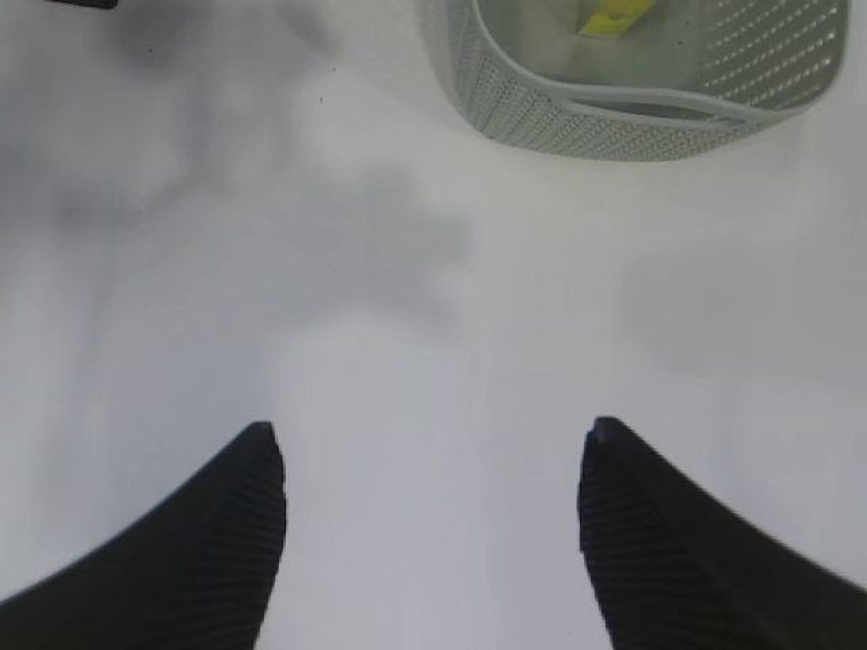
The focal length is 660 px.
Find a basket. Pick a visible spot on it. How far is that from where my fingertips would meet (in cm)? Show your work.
Where the fingertips would meet: pixel (430, 439), depth ≈ 12.1 cm
Basket: pixel (610, 114), depth ≈ 24.8 cm
Ahead = object depth − fingertip depth = 24.8 − 12.1 = 12.7 cm
Right of the fingertips ≈ 6.6 cm
Down from the fingertips ≈ -9.4 cm
Straight-line distance = √(ahead² + right² + down²) = √(12.7² + 6.6² + (-9.4)²) = 17.1 cm
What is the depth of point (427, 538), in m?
0.29
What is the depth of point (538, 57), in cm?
32.9
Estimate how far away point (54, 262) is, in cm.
28.8
